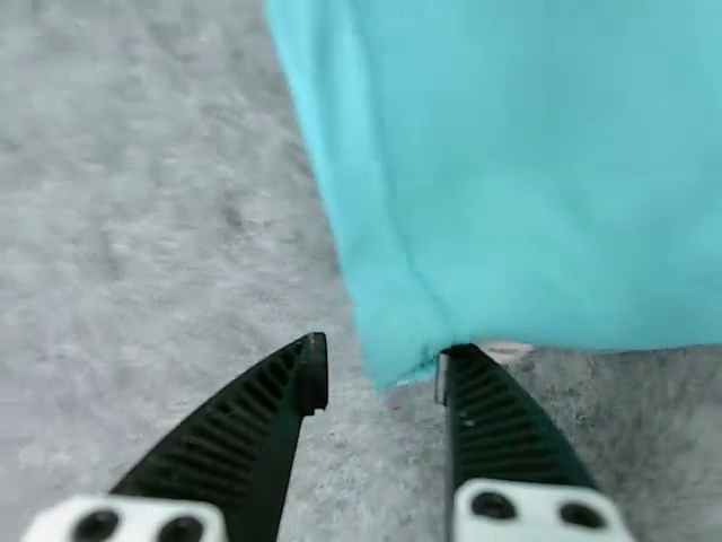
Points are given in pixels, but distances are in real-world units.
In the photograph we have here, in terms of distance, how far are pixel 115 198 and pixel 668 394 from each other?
0.601 ft

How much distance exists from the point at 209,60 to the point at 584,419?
0.525 ft

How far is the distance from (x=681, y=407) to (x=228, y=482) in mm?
149

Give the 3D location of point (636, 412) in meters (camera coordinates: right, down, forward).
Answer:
(0.092, 0.047, 0.164)

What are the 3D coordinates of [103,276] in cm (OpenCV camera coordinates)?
(-7.7, 0.3, 16.2)

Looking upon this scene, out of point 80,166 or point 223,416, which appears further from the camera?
point 80,166

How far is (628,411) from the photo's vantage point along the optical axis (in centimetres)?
16.4

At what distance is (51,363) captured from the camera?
16.7 cm

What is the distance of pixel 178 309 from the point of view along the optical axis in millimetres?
163

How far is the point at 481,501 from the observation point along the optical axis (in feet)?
0.248

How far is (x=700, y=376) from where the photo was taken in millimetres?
162

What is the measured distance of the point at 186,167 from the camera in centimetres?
15.6

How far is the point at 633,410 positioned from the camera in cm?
16.3

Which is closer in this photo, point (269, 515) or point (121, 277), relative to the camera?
point (269, 515)

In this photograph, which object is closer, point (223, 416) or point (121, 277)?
point (223, 416)

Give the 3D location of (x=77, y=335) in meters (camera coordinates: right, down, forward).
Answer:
(-0.087, 0.023, 0.166)

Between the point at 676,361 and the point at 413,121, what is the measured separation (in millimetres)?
111

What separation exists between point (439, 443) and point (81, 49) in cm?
16.4

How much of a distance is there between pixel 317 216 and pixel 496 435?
0.286ft

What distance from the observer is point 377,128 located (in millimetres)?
143

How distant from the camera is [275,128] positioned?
0.153m
